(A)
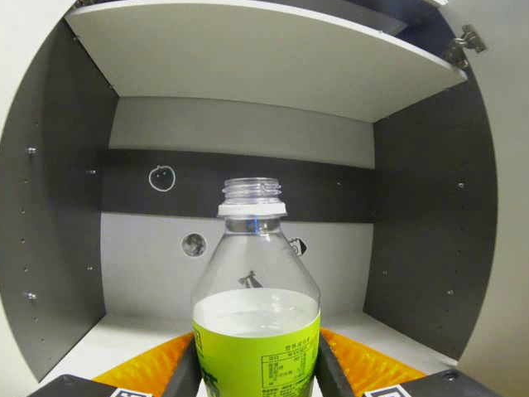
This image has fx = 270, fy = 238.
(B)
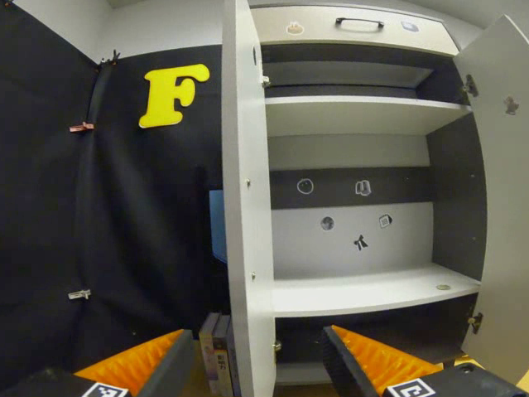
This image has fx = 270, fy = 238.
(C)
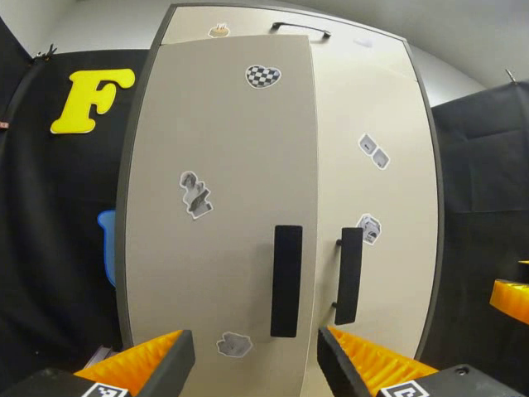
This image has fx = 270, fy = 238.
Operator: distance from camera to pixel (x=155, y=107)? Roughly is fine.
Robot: 302 millimeters
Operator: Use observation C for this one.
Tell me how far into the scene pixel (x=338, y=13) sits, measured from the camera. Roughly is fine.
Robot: 1248 millimeters
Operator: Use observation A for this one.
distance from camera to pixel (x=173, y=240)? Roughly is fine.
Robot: 404 millimeters
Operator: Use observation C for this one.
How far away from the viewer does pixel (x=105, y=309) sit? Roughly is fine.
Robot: 713 millimeters
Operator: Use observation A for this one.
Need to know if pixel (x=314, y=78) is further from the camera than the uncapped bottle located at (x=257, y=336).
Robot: Yes
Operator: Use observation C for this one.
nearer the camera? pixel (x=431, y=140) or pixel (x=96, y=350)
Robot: Pixel (x=431, y=140)
